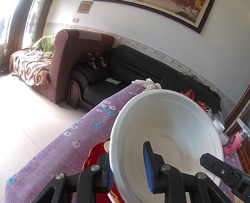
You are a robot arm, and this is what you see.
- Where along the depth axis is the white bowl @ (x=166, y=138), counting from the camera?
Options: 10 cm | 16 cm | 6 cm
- 16 cm
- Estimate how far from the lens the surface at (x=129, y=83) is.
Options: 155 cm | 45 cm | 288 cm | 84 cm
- 155 cm
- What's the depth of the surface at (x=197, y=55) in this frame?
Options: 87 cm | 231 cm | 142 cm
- 142 cm
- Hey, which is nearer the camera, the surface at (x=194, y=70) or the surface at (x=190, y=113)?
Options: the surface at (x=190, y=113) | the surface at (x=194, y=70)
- the surface at (x=190, y=113)
